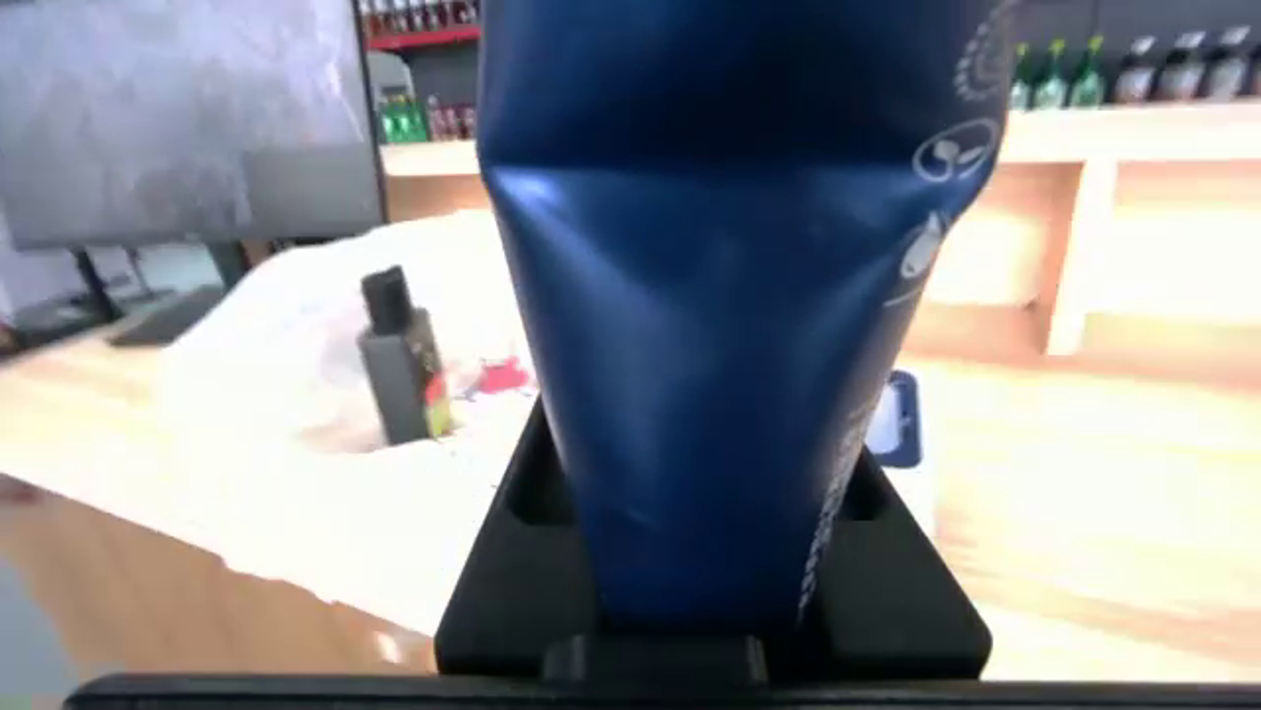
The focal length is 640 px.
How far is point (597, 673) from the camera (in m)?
0.062
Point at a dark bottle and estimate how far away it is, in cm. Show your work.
Location: (397, 342)
Edge pixels: (365, 364), (436, 347)
Size in pixels = sqrt((436 - 365)^2 + (364 - 347)^2) = 73 px
Actual size ≈ 5.5 cm
Depth = focal length * actual size / size in pixels = 640 * 5.5 / 73 = 48.2 cm
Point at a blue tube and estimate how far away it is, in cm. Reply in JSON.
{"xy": [737, 148], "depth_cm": 4.3}
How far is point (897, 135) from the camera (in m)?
0.043
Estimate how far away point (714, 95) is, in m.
0.041
